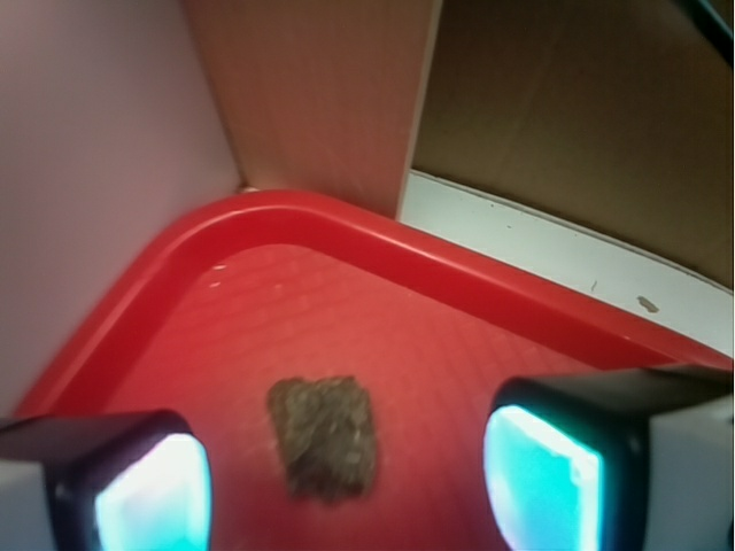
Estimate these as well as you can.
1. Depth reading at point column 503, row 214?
0.172 meters
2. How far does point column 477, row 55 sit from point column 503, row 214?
0.070 meters
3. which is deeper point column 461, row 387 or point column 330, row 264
point column 330, row 264
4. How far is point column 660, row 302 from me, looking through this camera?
0.152 meters
